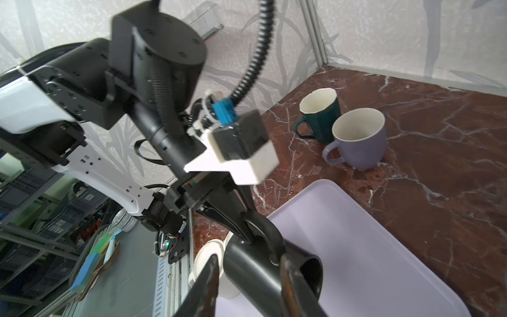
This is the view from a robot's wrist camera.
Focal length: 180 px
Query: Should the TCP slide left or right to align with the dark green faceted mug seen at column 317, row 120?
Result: From what I can see, right.
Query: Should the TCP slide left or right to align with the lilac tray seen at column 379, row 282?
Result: From what I can see, right.
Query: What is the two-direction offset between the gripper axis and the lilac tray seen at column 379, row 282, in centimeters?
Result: The in-plane displacement from the gripper axis to the lilac tray seen at column 379, row 282 amounts to 19.0 cm to the right and 17.5 cm down.
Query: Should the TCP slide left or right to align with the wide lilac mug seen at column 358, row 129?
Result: From what I can see, right.
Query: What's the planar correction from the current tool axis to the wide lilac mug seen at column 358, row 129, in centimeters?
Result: The gripper should go 23.8 cm to the right and 3.0 cm down.
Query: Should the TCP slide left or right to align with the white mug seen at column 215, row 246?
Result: From what I can see, left.
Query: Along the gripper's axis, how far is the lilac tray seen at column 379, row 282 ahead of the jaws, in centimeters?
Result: That'd be 9.6 cm.
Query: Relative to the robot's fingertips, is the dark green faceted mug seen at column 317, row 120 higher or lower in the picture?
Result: In the picture, the dark green faceted mug seen at column 317, row 120 appears higher than the robot's fingertips.
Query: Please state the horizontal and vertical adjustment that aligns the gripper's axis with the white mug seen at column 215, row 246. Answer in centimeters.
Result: The in-plane displacement from the gripper axis to the white mug seen at column 215, row 246 amounts to 6.5 cm to the left and 21.0 cm down.
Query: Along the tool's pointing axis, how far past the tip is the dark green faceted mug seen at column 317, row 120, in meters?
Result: Approximately 0.339 m.
